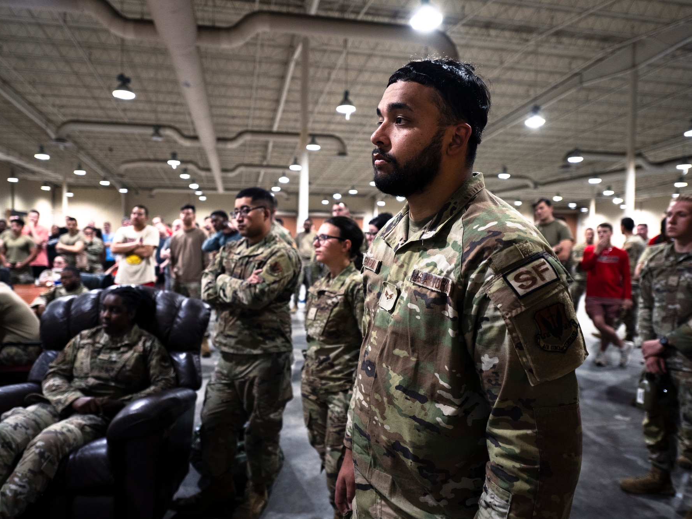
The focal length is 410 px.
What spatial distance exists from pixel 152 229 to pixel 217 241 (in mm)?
804

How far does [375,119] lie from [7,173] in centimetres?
1598

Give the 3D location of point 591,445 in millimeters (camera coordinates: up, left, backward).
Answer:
(-1446, -1909, -3261)

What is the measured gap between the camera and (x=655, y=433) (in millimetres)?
2658

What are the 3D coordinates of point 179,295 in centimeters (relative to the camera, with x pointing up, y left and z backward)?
(-25, 117, -287)

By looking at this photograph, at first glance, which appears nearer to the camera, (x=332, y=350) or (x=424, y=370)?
(x=424, y=370)

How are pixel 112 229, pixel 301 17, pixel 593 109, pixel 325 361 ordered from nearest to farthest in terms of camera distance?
pixel 325 361 < pixel 301 17 < pixel 593 109 < pixel 112 229

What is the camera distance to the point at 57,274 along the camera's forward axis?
4815mm

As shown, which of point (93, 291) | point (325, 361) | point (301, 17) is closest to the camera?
point (325, 361)

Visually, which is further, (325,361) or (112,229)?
(112,229)

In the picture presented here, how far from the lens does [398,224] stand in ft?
4.02

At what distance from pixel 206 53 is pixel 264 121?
14.6 feet

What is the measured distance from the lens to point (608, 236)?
194 inches

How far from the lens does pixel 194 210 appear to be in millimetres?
5167

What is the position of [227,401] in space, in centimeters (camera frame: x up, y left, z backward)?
(-82, 69, -239)

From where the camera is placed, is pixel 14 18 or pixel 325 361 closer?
pixel 325 361

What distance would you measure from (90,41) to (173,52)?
2899 millimetres

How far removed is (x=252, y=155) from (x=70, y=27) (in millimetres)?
10167

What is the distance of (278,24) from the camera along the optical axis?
5640 millimetres

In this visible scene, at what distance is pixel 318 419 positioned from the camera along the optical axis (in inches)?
87.5

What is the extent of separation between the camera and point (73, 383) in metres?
2.41

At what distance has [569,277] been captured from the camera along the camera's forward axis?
34.9 inches

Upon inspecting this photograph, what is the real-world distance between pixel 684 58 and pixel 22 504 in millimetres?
11267
